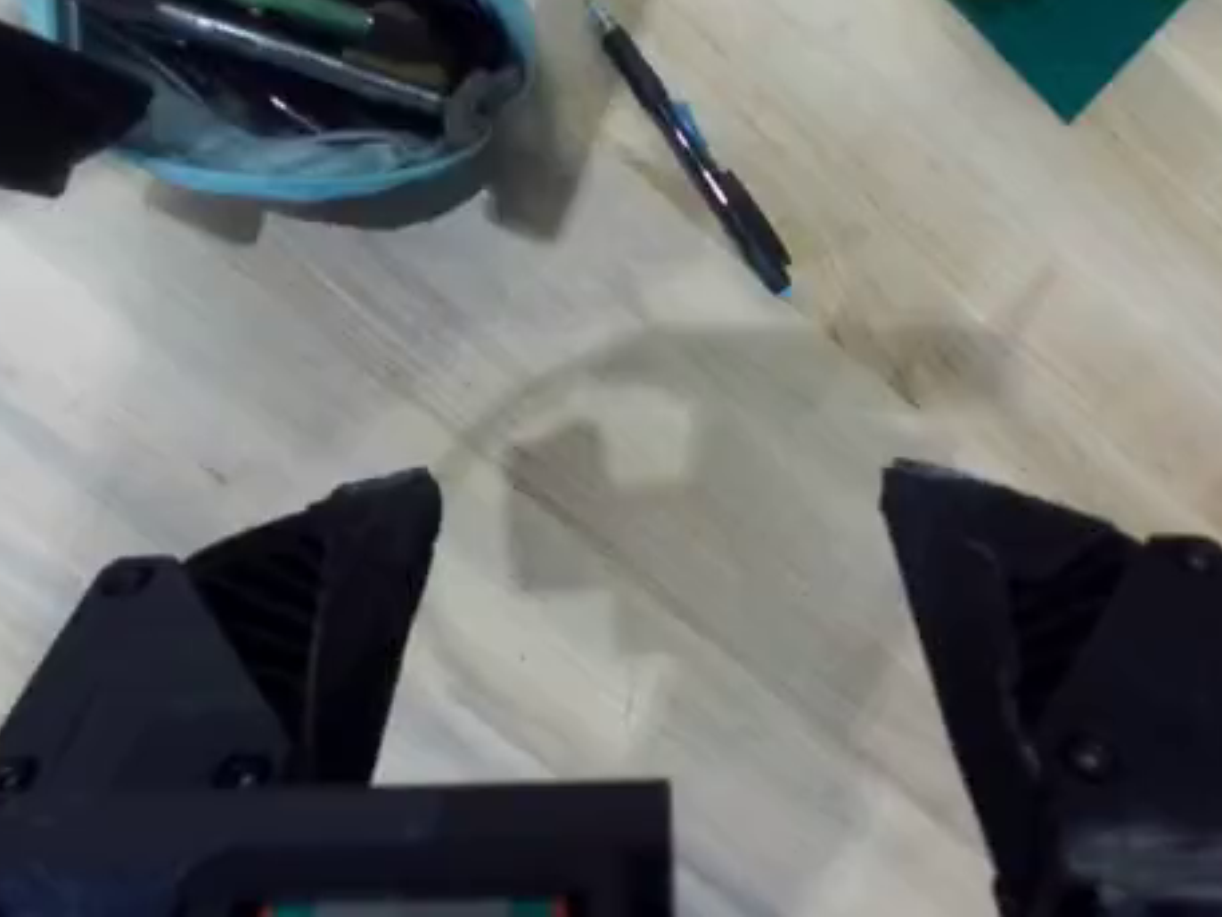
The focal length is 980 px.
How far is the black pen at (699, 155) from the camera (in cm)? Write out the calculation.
True span ≈ 14.3 cm
Endpoints: (597, 2), (791, 291)
Span in pixels = √((791 - 597)² + (291 - 2)²) = 348 px
Depth = focal length × true span / span in pixels = 980 × 14.3 / 348 = 40.3 cm
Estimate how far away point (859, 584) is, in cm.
43.4
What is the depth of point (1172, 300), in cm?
43.0
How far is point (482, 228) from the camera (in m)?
0.411
